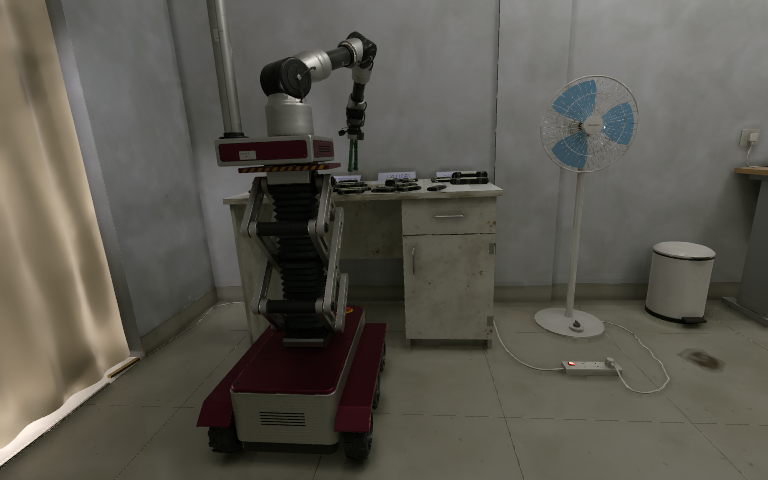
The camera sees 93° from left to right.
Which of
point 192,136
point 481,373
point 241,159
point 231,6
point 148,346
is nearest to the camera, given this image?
point 241,159

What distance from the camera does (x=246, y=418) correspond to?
108.7cm

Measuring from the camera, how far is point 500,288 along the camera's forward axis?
2.179 m

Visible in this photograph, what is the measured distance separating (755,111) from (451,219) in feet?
5.629

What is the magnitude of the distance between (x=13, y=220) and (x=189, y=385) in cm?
87.3

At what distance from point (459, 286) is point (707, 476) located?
3.111 ft

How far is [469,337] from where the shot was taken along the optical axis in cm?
168.4

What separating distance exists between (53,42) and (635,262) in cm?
295.6

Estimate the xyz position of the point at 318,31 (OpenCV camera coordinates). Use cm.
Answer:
(-34.9, -111.0, 194.6)

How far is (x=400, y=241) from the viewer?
2122 millimetres

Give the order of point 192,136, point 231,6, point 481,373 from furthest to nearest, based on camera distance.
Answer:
point 192,136
point 231,6
point 481,373

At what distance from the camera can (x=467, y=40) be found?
188.9 cm

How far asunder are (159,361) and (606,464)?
184.9 cm

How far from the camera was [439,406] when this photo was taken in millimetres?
1354

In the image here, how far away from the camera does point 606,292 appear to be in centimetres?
215.2

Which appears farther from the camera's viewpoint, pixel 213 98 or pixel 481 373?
pixel 213 98

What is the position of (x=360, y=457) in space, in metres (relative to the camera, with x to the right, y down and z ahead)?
(-0.069, 0.643, 1.080)

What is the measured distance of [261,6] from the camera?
1.943 meters

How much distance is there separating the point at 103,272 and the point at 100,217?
0.799 feet

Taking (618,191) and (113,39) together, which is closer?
(113,39)

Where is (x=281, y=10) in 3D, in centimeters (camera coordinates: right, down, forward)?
(-54.3, -121.7, 193.8)

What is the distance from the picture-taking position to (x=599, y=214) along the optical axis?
6.729 feet

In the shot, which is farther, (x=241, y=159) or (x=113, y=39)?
(x=113, y=39)
